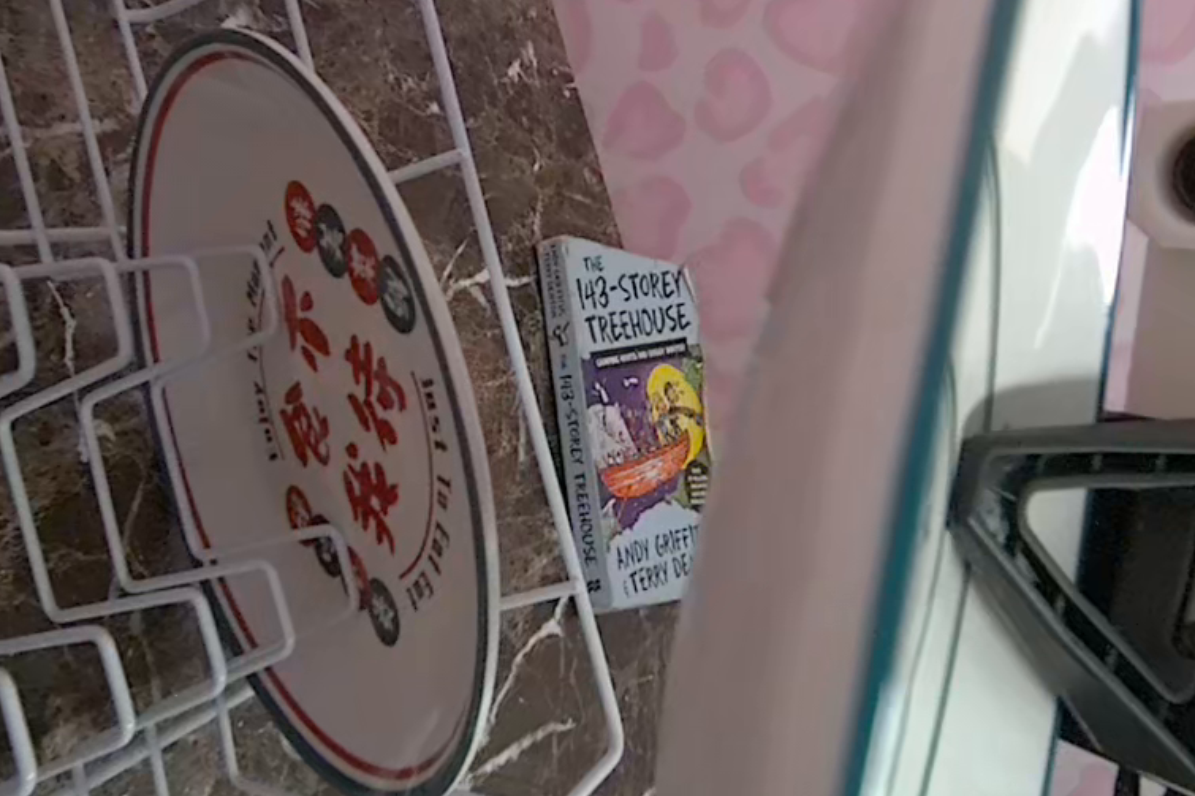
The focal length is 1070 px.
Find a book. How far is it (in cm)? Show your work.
Position in the image: (633, 435)
Endpoints: (614, 249), (654, 606)
Size in the image = √((654 − 614)² + (606 − 249)²) = 359 px
Real size ≈ 19.6 cm
Distance from the camera = focal length × real size / size in the image = 1070 × 19.6 / 359 = 58.4 cm
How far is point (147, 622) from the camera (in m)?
0.346
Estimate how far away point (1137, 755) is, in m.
0.208
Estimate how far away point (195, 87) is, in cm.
29.6
